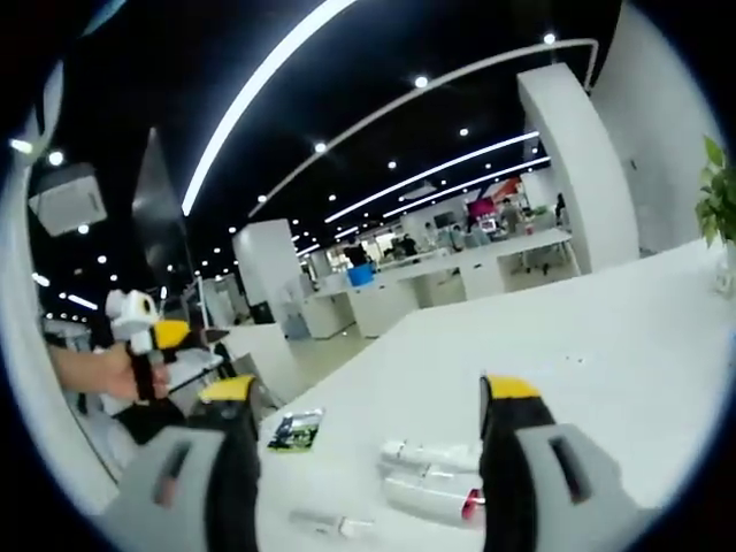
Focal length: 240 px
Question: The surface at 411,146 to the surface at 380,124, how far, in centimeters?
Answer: 98.3 cm

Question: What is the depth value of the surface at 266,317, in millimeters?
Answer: 4367 mm

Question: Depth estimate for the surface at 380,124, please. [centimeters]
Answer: 285.9 cm

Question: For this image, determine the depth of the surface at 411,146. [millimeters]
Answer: 3658 mm

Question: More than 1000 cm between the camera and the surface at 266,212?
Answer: no

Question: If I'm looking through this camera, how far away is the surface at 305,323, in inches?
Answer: 161.6 in

